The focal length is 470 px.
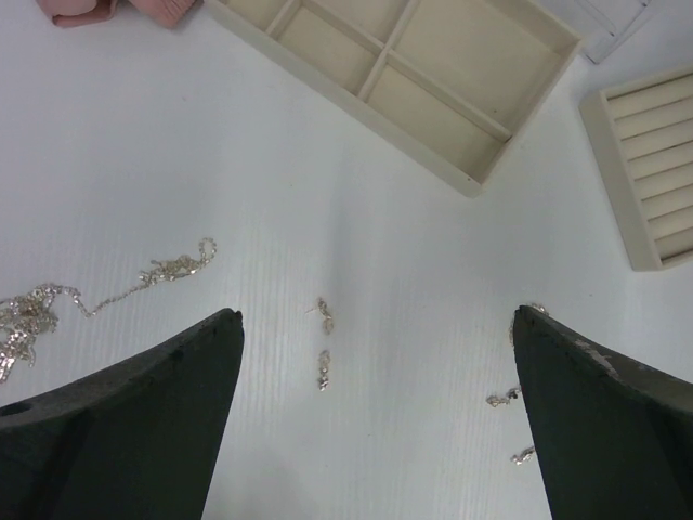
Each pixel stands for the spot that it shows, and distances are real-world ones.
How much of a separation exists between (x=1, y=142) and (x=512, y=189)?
35.6cm

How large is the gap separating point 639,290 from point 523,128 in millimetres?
150

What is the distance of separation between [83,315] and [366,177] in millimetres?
215

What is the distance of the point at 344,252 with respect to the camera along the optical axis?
0.33m

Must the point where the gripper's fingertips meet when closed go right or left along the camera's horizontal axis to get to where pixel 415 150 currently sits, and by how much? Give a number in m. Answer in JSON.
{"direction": "right", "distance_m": 0.038}

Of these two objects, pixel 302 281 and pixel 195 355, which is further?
pixel 302 281

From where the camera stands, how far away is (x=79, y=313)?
33.0 centimetres

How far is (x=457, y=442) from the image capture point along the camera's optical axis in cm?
32.5

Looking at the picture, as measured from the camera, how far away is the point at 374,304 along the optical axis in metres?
0.33

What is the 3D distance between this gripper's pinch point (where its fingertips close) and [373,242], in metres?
0.18

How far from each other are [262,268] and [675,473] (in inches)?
11.35

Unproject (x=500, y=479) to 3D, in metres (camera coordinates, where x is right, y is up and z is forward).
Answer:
(0.110, -0.156, 0.324)

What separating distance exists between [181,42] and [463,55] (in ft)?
0.66

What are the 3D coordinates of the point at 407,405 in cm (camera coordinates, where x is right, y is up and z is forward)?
(4.4, -10.3, 32.7)

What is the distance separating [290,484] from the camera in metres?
0.33

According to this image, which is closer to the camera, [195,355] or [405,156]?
[195,355]

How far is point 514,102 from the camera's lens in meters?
0.33

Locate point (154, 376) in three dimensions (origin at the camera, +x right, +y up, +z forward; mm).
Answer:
(-38, -23, 95)

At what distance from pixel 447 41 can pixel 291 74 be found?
0.12 meters

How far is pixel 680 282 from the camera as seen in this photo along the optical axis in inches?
12.92

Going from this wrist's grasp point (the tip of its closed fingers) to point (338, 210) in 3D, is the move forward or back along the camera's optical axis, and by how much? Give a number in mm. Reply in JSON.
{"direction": "forward", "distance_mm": 183}

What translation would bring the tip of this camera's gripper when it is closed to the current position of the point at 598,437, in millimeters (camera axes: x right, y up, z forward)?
(40, -16, -62)

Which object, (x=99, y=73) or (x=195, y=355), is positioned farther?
(x=99, y=73)

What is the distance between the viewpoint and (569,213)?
331 millimetres

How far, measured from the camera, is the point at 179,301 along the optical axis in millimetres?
330
